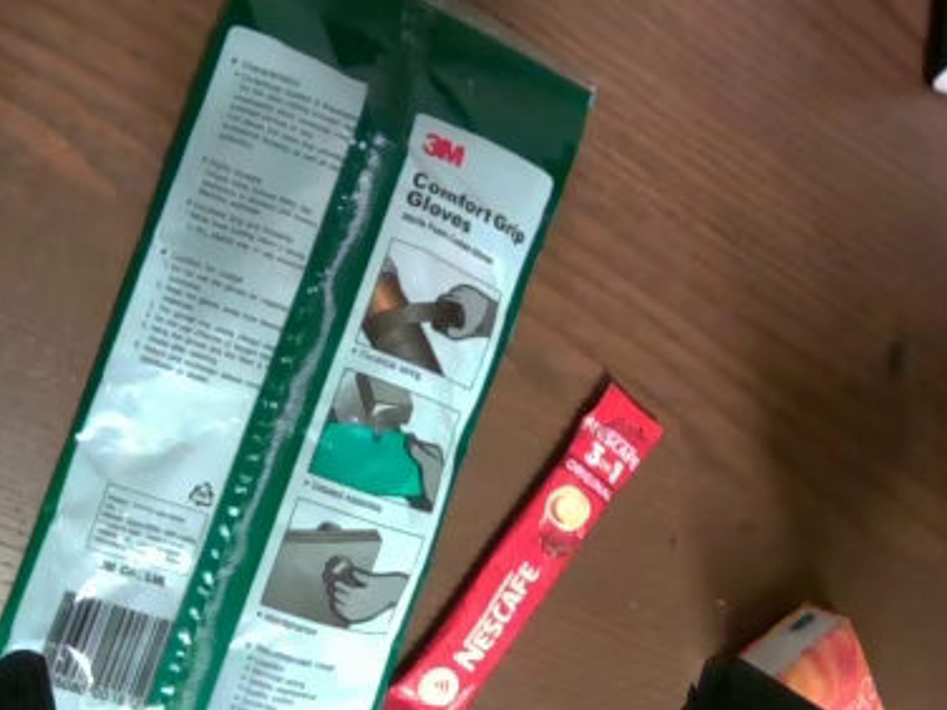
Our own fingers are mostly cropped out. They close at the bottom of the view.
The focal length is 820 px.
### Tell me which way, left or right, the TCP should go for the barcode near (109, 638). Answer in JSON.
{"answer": "left"}

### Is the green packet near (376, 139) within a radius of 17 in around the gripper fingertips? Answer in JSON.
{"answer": true}

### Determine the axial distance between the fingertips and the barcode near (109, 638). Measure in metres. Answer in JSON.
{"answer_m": 0.14}

